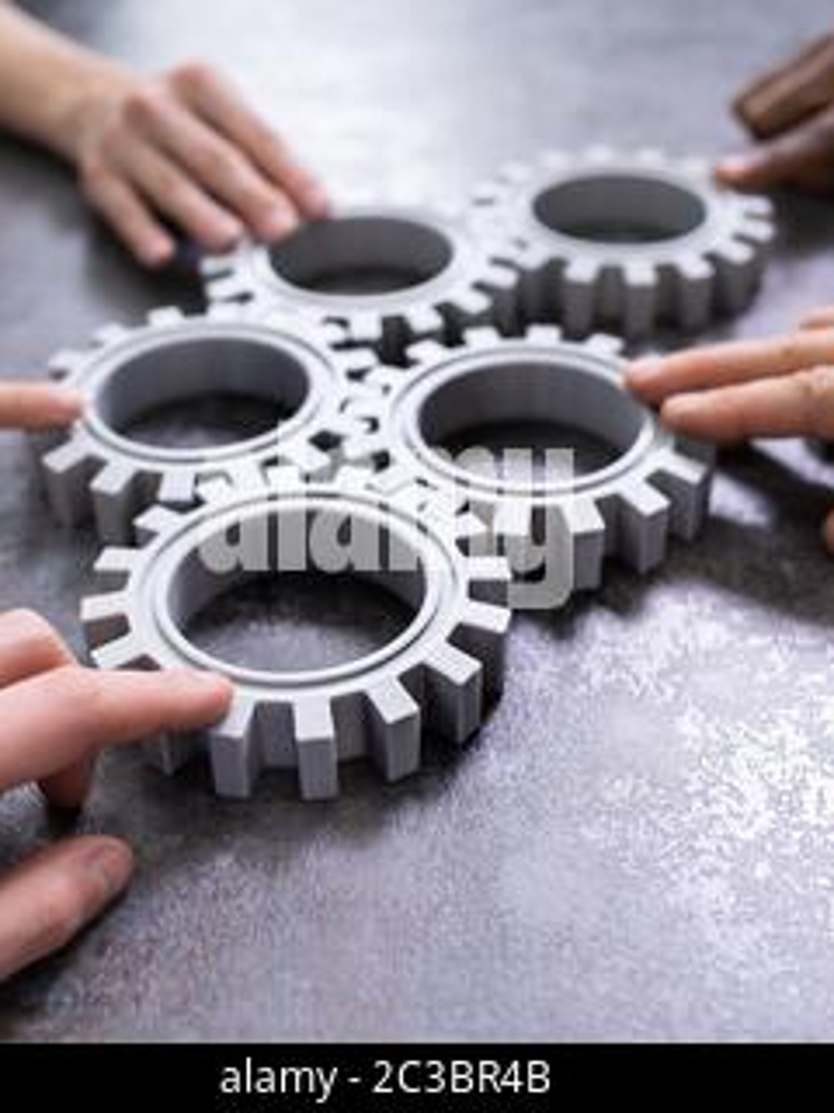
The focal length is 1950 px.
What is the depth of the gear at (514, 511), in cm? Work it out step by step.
Endpoints: (410, 346), (665, 555)
Actual span: about 11.3 cm
Span in pixels = sqrt((665 - 410)^2 + (555 - 346)^2) = 330 px
Depth = focal length * actual span / span in pixels = 1950 * 11.3 / 330 = 66.8 cm
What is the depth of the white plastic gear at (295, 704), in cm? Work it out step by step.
Endpoints: (80, 621), (510, 621)
Actual span: about 13.1 cm
Span in pixels = 510 - 80 = 430 px
Depth = focal length * actual span / span in pixels = 1950 * 13.1 / 430 = 59.4 cm
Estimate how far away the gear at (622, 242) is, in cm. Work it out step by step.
Endpoints: (470, 213), (776, 227)
Actual span: about 12.4 cm
Span in pixels = sqrt((776 - 470)^2 + (227 - 213)^2) = 306 px
Depth = focal length * actual span / span in pixels = 1950 * 12.4 / 306 = 79.0 cm
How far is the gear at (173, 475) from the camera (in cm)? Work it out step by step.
Endpoints: (45, 488), (372, 355)
Actual span: about 12.9 cm
Span in pixels = sqrt((372 - 45)^2 + (488 - 355)^2) = 353 px
Depth = focal length * actual span / span in pixels = 1950 * 12.9 / 353 = 71.3 cm
